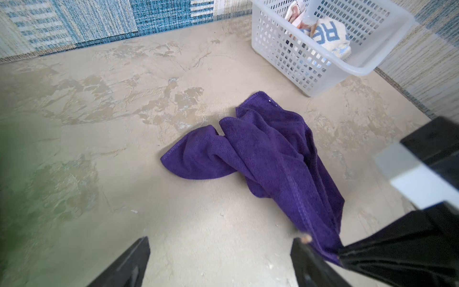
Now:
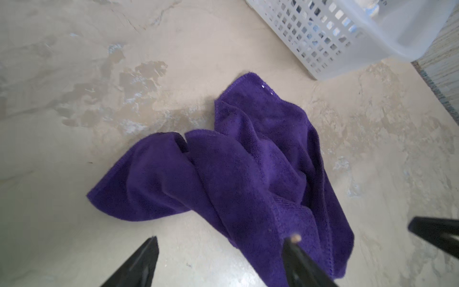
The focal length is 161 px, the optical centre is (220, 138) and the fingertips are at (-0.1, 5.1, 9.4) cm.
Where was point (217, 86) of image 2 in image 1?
[236, 101]
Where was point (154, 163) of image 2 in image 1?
[202, 138]
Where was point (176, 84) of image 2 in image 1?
[210, 100]
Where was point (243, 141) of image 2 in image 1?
[256, 125]
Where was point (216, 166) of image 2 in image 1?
[240, 134]
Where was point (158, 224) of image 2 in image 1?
[200, 186]
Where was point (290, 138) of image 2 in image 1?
[290, 130]
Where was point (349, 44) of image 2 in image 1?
[325, 70]
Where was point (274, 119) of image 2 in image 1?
[278, 121]
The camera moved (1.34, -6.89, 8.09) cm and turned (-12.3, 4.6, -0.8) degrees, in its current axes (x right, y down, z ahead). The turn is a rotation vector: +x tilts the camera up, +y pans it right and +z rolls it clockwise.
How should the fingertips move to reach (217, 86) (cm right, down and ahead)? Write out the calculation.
Match in image 1: (236, 101)
Lens distortion: small
Corrected for the turn = (236, 101) rotated by (12.3, -4.6, 0.8) degrees = (225, 63)
Parallax in y = 63 − 86 = -23 px
Pixels from centre = 63 − 138 = -75 px
Depth = (focal length × move down − pixels from centre × move ahead) / parallax = (161 × (-6.89) − (-75) × 8.09) / (-23) = (-1109.29 − (-606.75)) / (-23) = -502.54 / (-23) = 21.8 cm
Right of the camera ≈ -0.4 cm
Down from the camera ≈ -6.6 cm
Offset = (right, down, depth) − fingertips = (-0.4, -6.6, 21.8) − (-0.1, 5.1, 9.4) = (-0.3, -11.7, 12.4) cm
Would the fingertips close on that exact spot? no
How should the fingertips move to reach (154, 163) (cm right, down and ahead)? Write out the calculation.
Match in image 1: (202, 138)
Lens distortion: small
Corrected for the turn = (202, 138) rotated by (12.3, -4.6, 0.8) degrees = (188, 102)
Parallax in y = 102 − 163 = -61 px
Pixels from centre = 102 − 138 = -36 px
Depth = (focal length × move down − pixels from centre × move ahead) / parallax = (161 × (-6.89) − (-36) × 8.09) / (-61) = (-1109.29 − (-291.24)) / (-61) = -818.05 / (-61) = 13.4 cm
Right of the camera ≈ -5.5 cm
Down from the camera ≈ 1.9 cm
Offset = (right, down, depth) − fingertips = (-5.5, 1.9, 13.4) − (-0.1, 5.1, 9.4) = (-5.4, -3.2, 4.0) cm
Would the fingertips close on that exact spot? no
